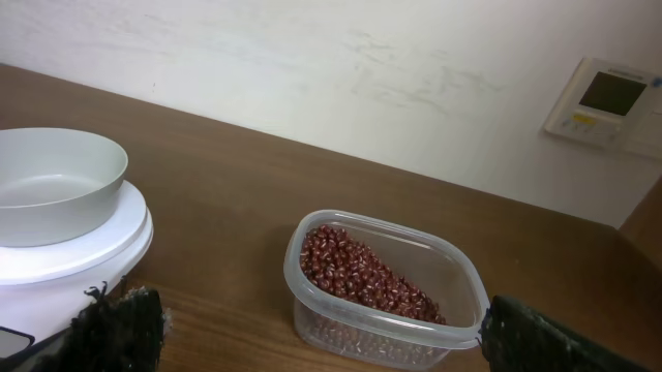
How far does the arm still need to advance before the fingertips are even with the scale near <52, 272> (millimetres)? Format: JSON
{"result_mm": 115}
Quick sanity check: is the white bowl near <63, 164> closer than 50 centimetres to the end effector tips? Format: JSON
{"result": true}
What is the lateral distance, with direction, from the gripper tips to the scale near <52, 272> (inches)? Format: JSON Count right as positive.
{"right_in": -7.7}
